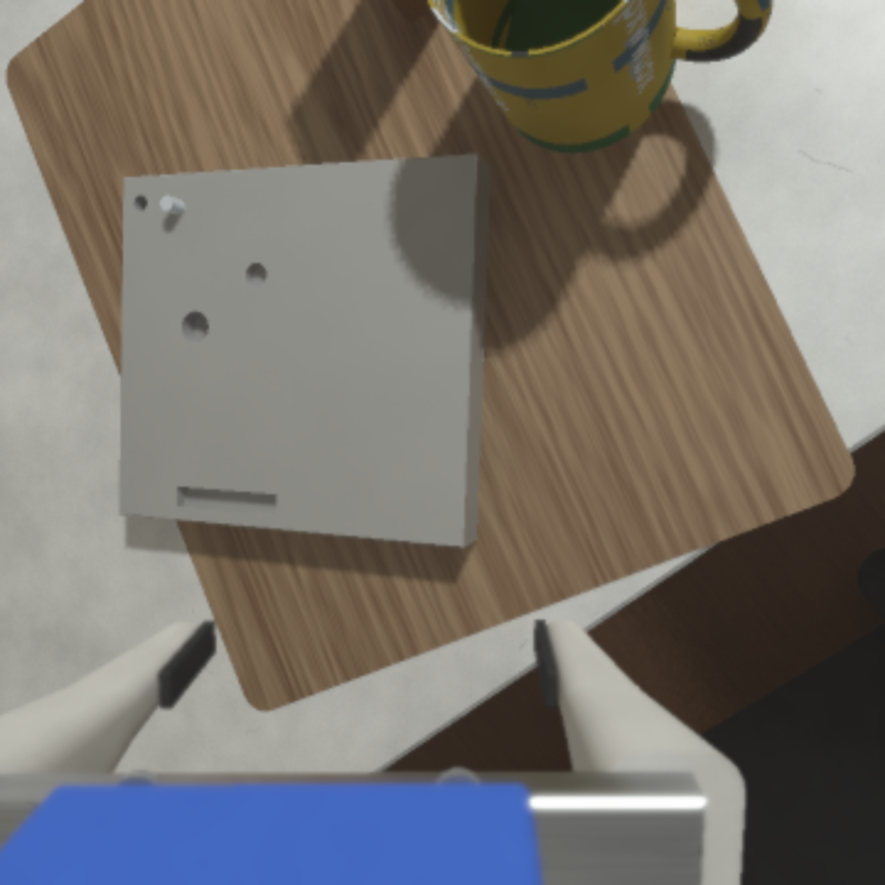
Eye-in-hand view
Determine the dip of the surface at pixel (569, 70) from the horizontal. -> Approx. 90 deg.
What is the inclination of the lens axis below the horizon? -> Approx. 70 deg.
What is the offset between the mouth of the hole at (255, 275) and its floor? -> Approx. 5mm.
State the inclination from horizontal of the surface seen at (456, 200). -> Approx. 0 deg.
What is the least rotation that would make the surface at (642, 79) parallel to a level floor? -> Approx. 89 deg.
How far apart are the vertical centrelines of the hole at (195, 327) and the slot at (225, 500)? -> Approx. 76mm.
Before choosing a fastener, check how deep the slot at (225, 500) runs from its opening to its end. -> Approx. 5mm.
